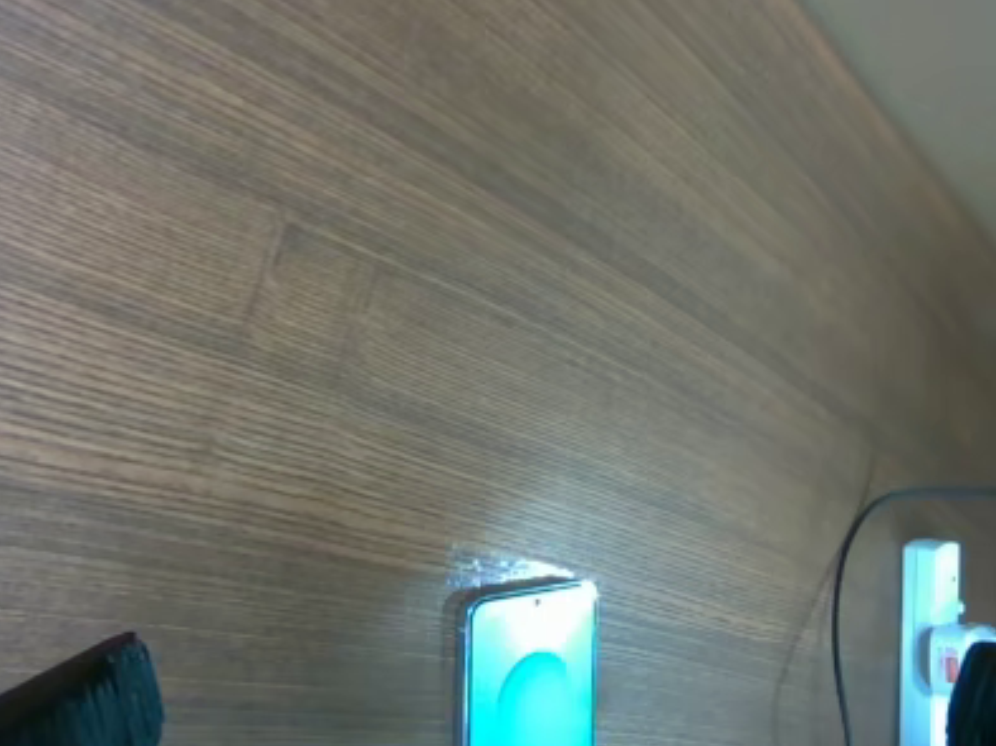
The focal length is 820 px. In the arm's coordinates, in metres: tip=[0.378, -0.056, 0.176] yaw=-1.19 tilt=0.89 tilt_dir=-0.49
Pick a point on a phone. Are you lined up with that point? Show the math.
Phone: at (529, 625)
Where the gripper would land, going straight down: (101, 534)
Error right in the image ≈ 0.160 m
Error up in the image ≈ -0.047 m
Image right, in the arm's axes = (cos(yaw), sin(yaw)) = (cos(-1.19), sin(-1.19)) = (0.372, -0.928)
Image up, in the arm's axes = (-sin(yaw), cos(yaw)) = (0.928, 0.372)
Move = error right · image right + error up · image up = 0.160 · (0.372, -0.928) + (-0.047) · (0.928, 0.372) = (0.016, -0.166) m
Goal = tip + move = (0.378, -0.056) + (0.016, -0.166) = (0.394, -0.222) m
Distance to move = √(0.016² + (-0.166)²) = 0.167 m
Lined up (within 0.02 m)? 0.167 ≥ 0.02, so no
